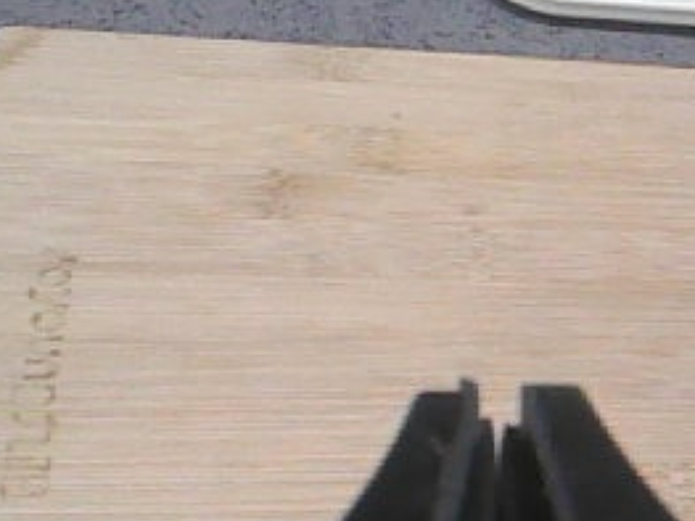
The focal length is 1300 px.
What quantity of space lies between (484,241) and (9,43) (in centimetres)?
14.4

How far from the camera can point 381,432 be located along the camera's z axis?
1.011 feet

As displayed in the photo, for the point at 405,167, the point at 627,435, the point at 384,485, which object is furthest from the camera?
the point at 405,167

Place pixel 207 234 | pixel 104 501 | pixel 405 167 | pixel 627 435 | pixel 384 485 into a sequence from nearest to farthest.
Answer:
pixel 384 485 → pixel 104 501 → pixel 627 435 → pixel 207 234 → pixel 405 167

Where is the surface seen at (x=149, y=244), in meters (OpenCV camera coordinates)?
(-0.049, -0.004, 0.336)

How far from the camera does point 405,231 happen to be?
1.144 feet

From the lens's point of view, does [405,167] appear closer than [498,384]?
No

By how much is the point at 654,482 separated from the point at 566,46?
176mm

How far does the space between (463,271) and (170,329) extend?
0.08 meters

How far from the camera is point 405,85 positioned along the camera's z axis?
0.39 m

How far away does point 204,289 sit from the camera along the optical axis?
1.079 ft

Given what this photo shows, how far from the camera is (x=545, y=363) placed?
327 mm

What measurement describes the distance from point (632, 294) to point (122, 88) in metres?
0.15

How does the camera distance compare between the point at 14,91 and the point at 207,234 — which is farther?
the point at 14,91

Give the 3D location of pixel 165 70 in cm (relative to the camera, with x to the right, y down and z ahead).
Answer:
(-5.2, -5.4, 37.7)

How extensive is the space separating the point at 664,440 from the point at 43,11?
229mm

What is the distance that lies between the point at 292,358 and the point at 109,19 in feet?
0.48

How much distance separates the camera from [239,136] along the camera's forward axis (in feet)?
1.19

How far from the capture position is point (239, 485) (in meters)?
0.29

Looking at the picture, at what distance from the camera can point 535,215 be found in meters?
0.36

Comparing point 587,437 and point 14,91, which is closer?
point 587,437

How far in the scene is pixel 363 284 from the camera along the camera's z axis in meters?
0.34

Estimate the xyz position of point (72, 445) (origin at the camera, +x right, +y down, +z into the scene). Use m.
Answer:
(-0.059, 0.040, 0.298)
